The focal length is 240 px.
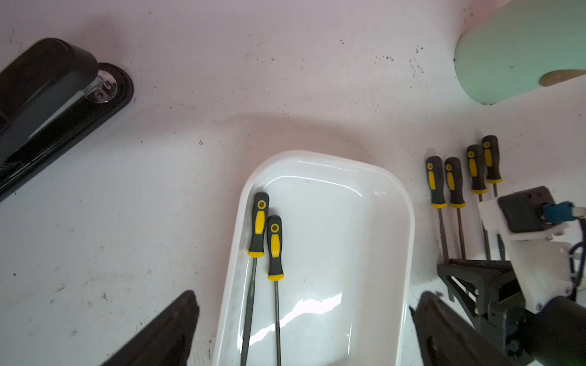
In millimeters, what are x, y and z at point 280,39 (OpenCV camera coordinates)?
(-14, -156, 266)

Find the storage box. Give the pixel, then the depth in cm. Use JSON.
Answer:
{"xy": [317, 155], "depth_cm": 20.4}

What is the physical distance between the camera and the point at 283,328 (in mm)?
260

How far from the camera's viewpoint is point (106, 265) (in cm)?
23.2

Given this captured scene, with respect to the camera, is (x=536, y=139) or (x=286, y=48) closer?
(x=286, y=48)

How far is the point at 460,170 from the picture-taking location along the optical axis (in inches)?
11.36

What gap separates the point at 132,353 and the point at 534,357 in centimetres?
29.8

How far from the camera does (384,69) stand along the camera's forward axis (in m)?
0.291

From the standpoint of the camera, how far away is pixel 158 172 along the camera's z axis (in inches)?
9.50

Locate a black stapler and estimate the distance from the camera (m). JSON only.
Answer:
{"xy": [41, 111], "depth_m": 0.183}

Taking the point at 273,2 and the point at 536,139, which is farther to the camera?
the point at 536,139

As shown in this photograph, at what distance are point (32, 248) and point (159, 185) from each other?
0.365 feet

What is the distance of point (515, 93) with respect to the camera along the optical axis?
0.929 ft

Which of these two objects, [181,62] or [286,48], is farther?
[286,48]

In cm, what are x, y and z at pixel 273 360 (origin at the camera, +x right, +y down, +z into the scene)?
(-1.9, 17.6, 25.8)

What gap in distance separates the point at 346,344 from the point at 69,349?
26.7 cm

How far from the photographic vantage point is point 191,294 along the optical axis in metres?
0.097

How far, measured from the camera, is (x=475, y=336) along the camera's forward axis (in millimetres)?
67

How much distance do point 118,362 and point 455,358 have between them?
9.5 centimetres
